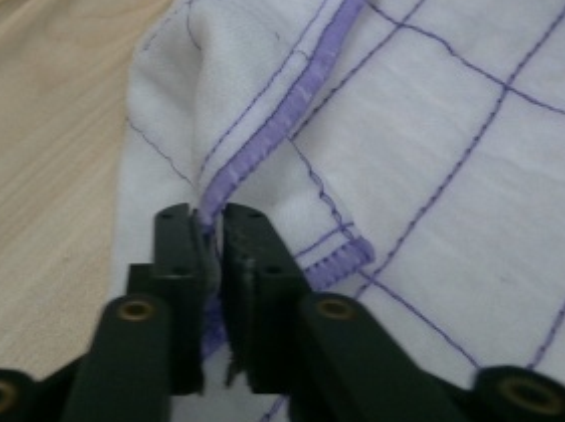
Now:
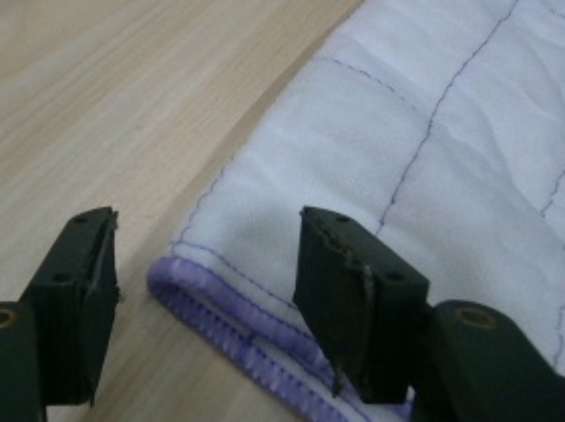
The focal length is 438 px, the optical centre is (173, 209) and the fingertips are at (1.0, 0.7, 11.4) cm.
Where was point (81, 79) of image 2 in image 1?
[7, 203]
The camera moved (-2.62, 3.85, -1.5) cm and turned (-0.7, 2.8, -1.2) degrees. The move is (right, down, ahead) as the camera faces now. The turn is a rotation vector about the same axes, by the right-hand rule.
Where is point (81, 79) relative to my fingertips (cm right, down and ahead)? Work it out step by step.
In image 1: (7, 203)
Lens distortion: small
Corrected for the turn = (7, 203) rotated by (0.7, -2.8, 1.2) degrees = (-18, 194)
Shift in y = 194 - 79 = 115 px
Pixels from centre = 194 - 209 = -15 px
Depth = (focal length · move down - pixels from centre · move ahead) / shift = (438 · 3.85 - (-15) · (-1.5)) / 115 = (1686.3 - 22.5) / 115 = 1663.8 / 115 = 14.5 cm
Right of the camera = (x - centre x) · depth / focal length = (81 - 173) · 14.5 / 438 = -3.0 cm
Down from the camera = (y - centre y) · depth / focal length = (79 - 209) · 14.5 / 438 = -4.3 cm
From the fingertips = (right, down, depth) - fingertips = (-3.0, -4.3, 14.5) - (1.0, 0.7, 11.4) = (-4.0, -5.0, 3.1) cm
Would the fingertips close on that exact spot? no
